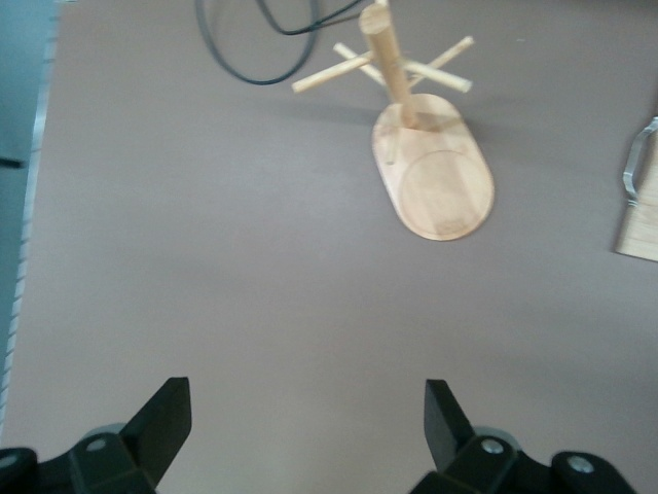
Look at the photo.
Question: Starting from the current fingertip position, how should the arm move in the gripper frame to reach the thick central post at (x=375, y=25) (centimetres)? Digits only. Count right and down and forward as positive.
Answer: +4.4, -22.6, +16.7

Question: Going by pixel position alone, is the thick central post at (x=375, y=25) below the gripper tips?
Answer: no

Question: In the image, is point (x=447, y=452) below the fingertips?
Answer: yes

